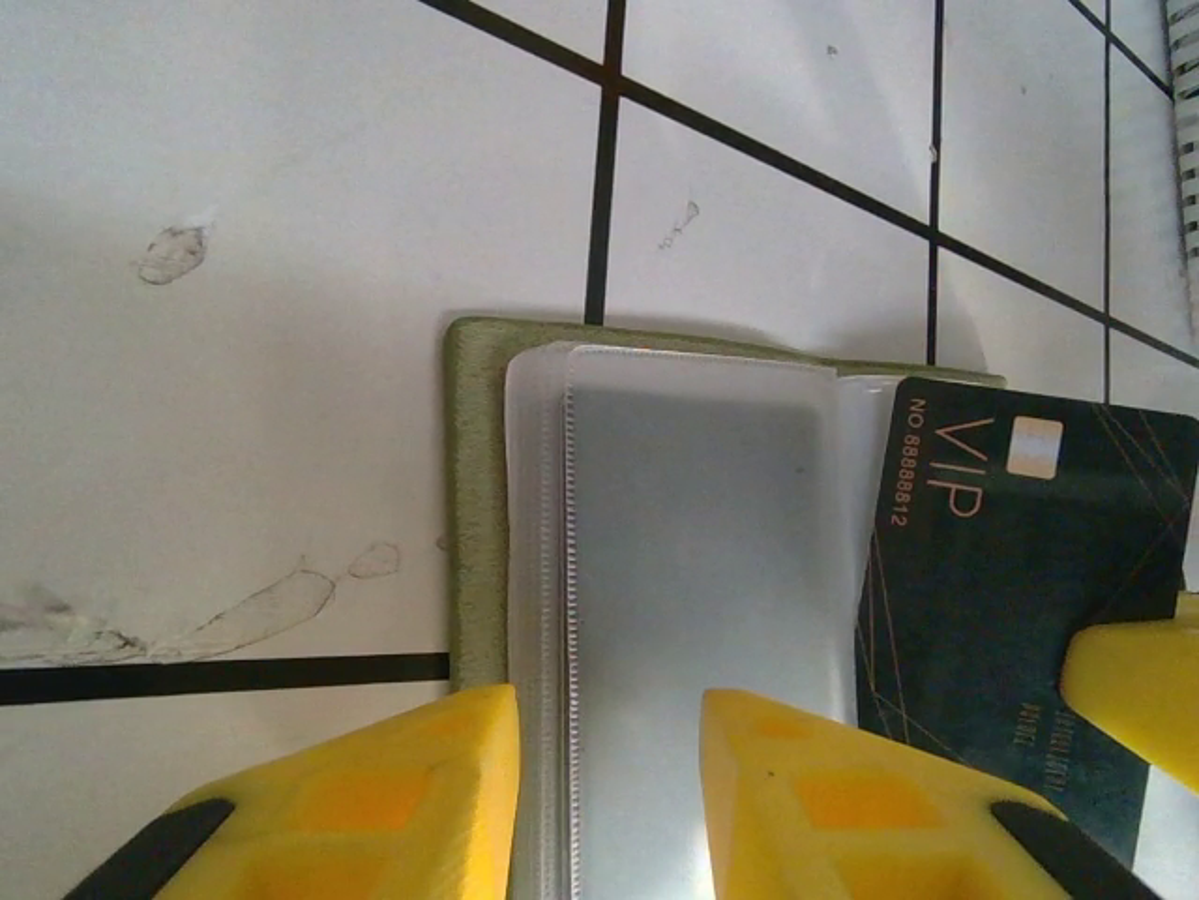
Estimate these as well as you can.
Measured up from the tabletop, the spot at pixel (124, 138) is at 0 centimeters.
